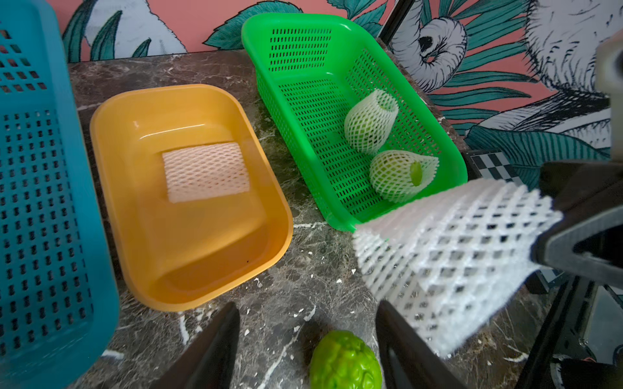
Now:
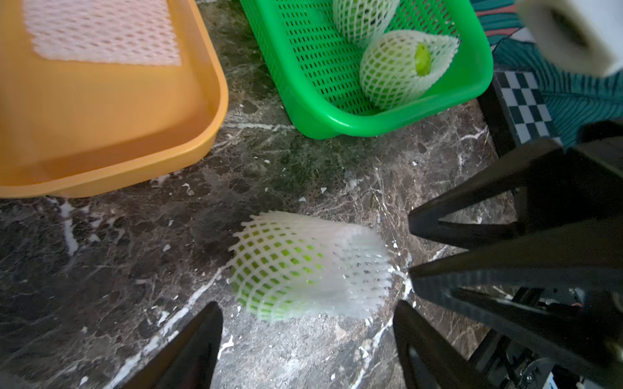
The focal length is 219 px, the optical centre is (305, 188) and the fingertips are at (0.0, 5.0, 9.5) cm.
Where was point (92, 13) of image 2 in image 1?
[202, 171]
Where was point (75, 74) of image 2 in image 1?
[188, 209]
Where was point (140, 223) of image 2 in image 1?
[228, 313]
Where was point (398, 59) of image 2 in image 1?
[399, 174]
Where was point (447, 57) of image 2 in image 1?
[432, 170]
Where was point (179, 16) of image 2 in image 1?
[249, 159]
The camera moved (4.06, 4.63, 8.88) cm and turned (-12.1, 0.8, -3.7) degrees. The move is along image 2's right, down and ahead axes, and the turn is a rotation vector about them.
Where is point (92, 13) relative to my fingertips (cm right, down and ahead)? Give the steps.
In image 1: (202, 171)
Lens distortion: small
With the camera's turn undone = (202, 171) rotated by (12.1, -0.8, 3.7) degrees = (197, 115)
Disparity in x = 197 - 92 = 105 px
Pixels from centre = 197 - 305 = -108 px
Depth = (focal length · move right - pixels from centre · move ahead) / disparity = (219 · 4.06 - (-108) · 8.88) / 105 = (889.14 - (-959.04)) / 105 = 1848.18 / 105 = 17.6 cm
Right of the camera ≈ -17.2 cm
Down from the camera ≈ -13.3 cm
From the fingertips = (right, down, depth) - fingertips = (-17.2, -13.3, 17.6) - (0.0, 5.0, 9.5) = (-17.2, -18.3, 8.1) cm
Between the fingers? no
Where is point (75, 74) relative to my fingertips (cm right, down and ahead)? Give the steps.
In image 1: (188, 209)
Lens distortion: small
With the camera's turn undone = (188, 209) rotated by (12.1, -0.8, 3.7) degrees = (184, 155)
Disparity in x = 184 - 75 = 109 px
Pixels from centre = 184 - 305 = -121 px
Depth = (focal length · move right - pixels from centre · move ahead) / disparity = (219 · 4.06 - (-121) · 8.88) / 109 = (889.14 - (-1074.48)) / 109 = 1963.62 / 109 = 18.0 cm
Right of the camera ≈ -19.1 cm
Down from the camera ≈ -8.9 cm
From the fingertips = (right, down, depth) - fingertips = (-19.1, -8.9, 18.0) - (0.0, 5.0, 9.5) = (-19.1, -13.9, 8.5) cm
Between the fingers? no
